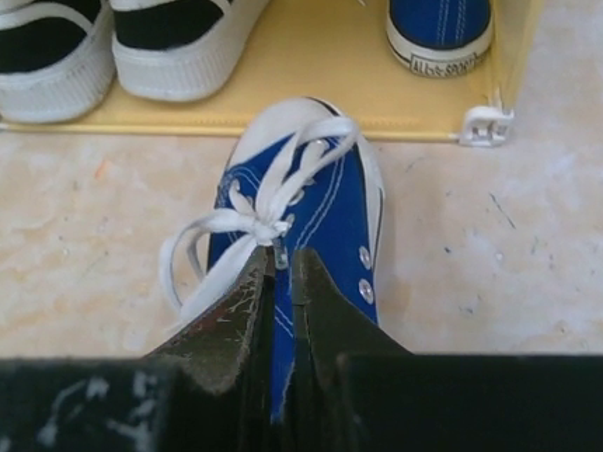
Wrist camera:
Taking depth into account, what's the distance between pixel (x=233, y=100) and pixel (x=244, y=38)?
Answer: 2 inches
Give an estimate of the distance between pixel (x=438, y=25) and pixel (x=565, y=348).
Answer: 7 inches
Can you tell how far pixel (x=233, y=100) is from the camera?
Answer: 14 inches
Estimate the camera's range to pixel (x=438, y=25).
Answer: 12 inches
